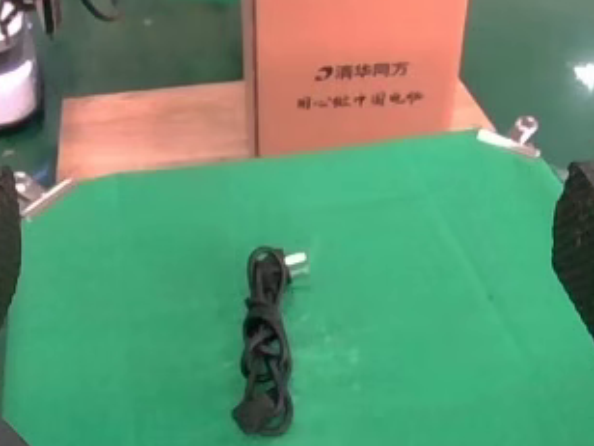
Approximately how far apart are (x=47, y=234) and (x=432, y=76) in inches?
16.87

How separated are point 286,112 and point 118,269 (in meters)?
0.286

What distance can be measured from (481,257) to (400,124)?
25.2 cm

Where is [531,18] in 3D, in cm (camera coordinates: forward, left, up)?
(129.6, -35.9, 31.6)

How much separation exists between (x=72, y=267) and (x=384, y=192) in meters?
0.284

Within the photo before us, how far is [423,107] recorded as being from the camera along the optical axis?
0.908 m

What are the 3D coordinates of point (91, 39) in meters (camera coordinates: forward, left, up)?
(1.274, 0.320, 0.286)

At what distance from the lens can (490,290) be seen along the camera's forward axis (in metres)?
0.675

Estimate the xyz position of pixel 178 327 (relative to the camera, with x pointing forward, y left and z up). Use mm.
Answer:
(631, 89, -76)

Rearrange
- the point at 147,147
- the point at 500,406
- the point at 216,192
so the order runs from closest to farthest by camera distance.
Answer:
the point at 500,406
the point at 216,192
the point at 147,147

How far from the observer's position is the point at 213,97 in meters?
1.099

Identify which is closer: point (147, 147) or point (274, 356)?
point (274, 356)

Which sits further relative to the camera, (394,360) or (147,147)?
(147,147)

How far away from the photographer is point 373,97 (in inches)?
34.88

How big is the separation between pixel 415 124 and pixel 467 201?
0.601 feet

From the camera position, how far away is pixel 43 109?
3.630ft

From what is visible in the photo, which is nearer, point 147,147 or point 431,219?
point 431,219

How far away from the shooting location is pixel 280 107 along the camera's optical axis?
875 mm

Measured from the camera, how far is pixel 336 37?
83.3 centimetres

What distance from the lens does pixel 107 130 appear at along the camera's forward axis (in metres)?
1.032

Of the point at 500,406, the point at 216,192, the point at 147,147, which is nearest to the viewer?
the point at 500,406

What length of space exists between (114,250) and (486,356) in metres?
0.304

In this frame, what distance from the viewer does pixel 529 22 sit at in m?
1.288
